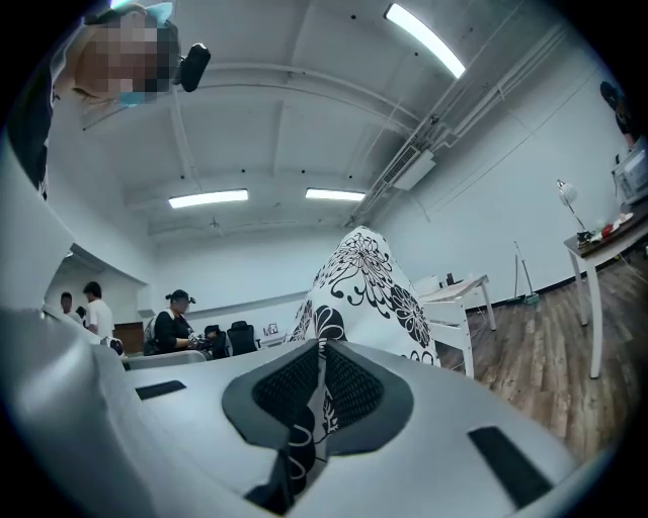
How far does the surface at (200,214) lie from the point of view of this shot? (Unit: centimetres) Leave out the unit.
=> 257
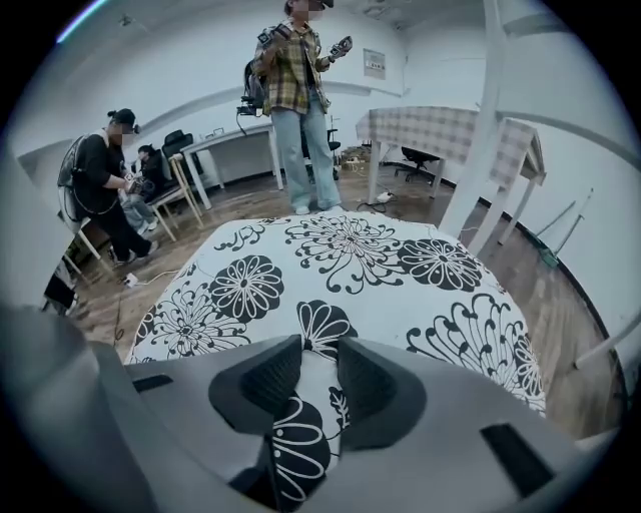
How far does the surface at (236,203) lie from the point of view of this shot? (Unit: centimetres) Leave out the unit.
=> 152
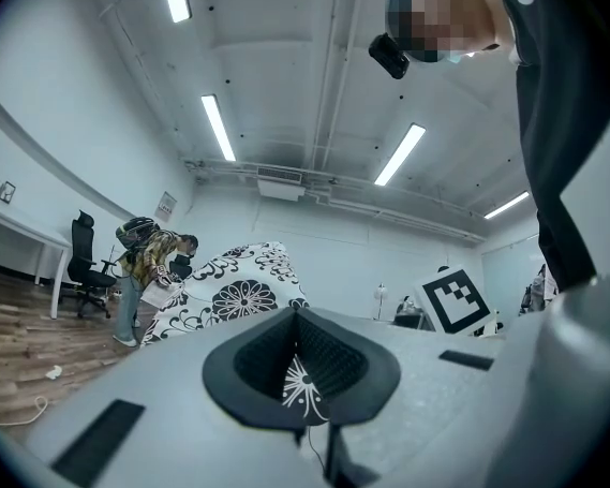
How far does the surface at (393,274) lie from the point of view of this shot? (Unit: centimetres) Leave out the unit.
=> 350
